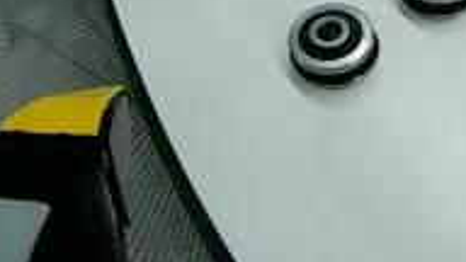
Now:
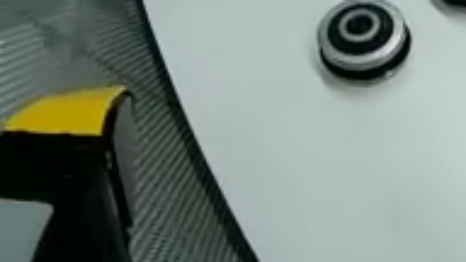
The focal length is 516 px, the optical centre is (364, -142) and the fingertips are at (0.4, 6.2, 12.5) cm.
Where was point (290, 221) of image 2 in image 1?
[262, 221]
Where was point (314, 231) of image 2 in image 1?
[286, 231]
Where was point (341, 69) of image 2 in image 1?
[311, 73]
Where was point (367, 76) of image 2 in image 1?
[337, 81]
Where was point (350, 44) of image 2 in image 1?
[320, 50]
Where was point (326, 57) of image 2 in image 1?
[296, 61]
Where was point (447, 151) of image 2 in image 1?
[415, 155]
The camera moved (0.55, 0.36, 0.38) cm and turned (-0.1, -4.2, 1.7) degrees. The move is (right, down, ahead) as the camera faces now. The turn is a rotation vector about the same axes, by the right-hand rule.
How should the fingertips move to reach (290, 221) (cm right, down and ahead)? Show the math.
In image 1: (262, 221)
Lens distortion: too large to triangulate
Depth: about 16.6 cm
Right of the camera: about -2.9 cm
Down from the camera: about 14.4 cm
From the fingertips = (right, down, depth) - fingertips = (-2.9, 14.4, 16.6) - (0.4, 6.2, 12.5) = (-3.3, 8.2, 4.1) cm
Between the fingers? no
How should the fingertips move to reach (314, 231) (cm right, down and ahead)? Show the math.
In image 1: (286, 231)
Lens distortion: too large to triangulate
Depth: about 16.2 cm
Right of the camera: about -2.0 cm
Down from the camera: about 14.5 cm
From the fingertips = (right, down, depth) - fingertips = (-2.0, 14.5, 16.2) - (0.4, 6.2, 12.5) = (-2.4, 8.3, 3.7) cm
Between the fingers? no
